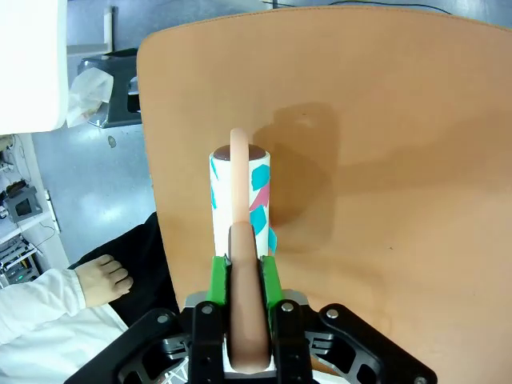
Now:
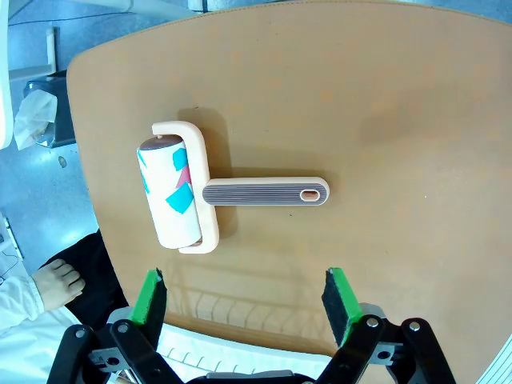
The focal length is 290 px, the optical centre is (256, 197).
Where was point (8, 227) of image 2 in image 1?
[48, 199]
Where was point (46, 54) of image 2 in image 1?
[102, 33]
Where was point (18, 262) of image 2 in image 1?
[55, 234]
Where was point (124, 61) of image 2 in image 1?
[213, 48]
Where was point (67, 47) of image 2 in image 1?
[125, 28]
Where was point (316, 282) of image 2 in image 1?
[396, 317]
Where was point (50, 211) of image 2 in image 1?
[94, 189]
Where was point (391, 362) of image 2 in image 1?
on the gripper
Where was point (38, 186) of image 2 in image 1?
[83, 162]
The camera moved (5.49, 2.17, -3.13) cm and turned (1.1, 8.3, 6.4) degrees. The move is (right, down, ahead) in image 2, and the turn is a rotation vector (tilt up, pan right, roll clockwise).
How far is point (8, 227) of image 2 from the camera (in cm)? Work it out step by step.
Same point in image 1: (48, 199)
Lens distortion: too large to triangulate
Depth ≈ 217.5 cm
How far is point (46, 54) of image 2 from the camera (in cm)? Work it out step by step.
Same point in image 1: (102, 33)
Lens distortion: too large to triangulate
Depth ≈ 124.1 cm
